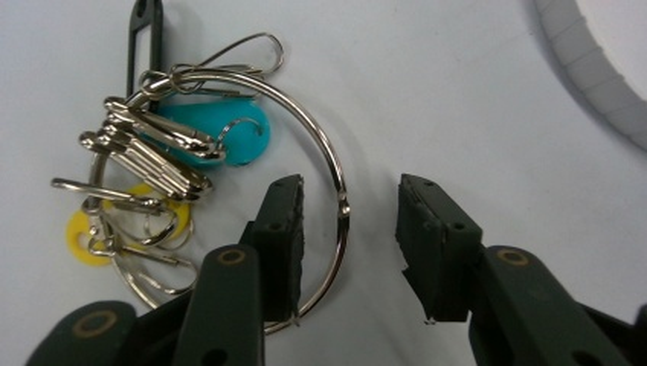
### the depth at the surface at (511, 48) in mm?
112 mm

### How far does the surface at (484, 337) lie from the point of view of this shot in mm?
62 mm

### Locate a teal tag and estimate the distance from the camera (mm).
(241, 148), 112 mm

